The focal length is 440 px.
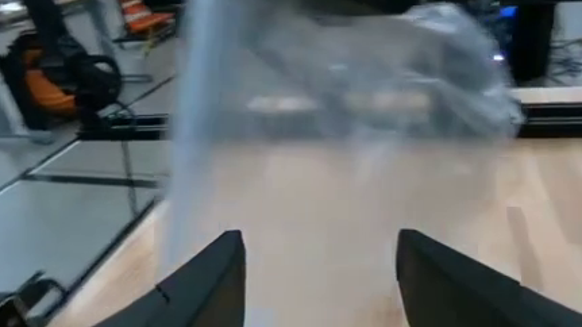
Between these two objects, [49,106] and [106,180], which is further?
[49,106]

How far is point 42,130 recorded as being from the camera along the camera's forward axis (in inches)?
111.63

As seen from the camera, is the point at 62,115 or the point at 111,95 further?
the point at 62,115

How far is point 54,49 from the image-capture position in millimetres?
729

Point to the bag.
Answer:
(338, 118)

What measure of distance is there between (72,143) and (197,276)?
10.025ft

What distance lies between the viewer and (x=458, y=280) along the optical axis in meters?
0.077

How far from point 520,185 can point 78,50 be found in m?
0.710

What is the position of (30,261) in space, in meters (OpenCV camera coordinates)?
(-1.052, 0.395, 1.718)

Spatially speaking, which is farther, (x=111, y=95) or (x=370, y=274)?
(x=111, y=95)

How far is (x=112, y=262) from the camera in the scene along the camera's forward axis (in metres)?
0.467

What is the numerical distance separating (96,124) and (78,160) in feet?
6.417

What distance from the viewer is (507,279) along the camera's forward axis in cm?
7.8

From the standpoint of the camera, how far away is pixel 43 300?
1.331 feet

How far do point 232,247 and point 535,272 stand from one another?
0.373 metres

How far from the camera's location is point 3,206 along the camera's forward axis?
2.166 meters

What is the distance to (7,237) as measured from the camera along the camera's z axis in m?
1.902

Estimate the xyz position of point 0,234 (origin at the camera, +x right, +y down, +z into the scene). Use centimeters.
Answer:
(-131.1, 32.0, 192.2)
